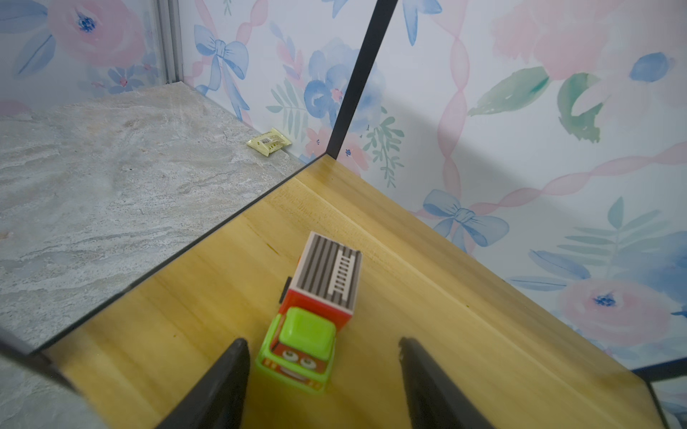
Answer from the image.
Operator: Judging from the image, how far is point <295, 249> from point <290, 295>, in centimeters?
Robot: Around 5.6 cm.
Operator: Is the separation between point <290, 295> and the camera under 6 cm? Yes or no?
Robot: No.
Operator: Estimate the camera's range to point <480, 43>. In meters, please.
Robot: 0.317 m, roughly.
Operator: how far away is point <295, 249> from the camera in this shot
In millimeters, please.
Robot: Looks like 147 mm.
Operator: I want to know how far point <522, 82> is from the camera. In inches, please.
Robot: Approximately 12.4 in.
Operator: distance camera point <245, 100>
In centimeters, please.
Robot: 52.8 cm, roughly.
